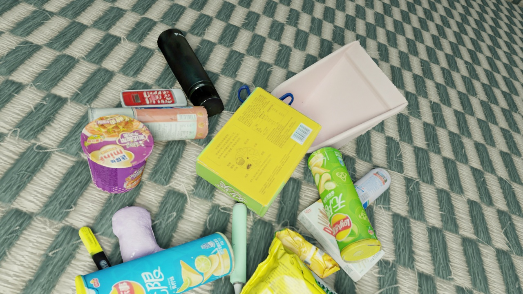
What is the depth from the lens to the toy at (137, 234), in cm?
58.8
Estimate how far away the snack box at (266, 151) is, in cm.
72.4
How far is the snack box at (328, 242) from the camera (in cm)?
71.3
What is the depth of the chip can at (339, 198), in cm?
70.3
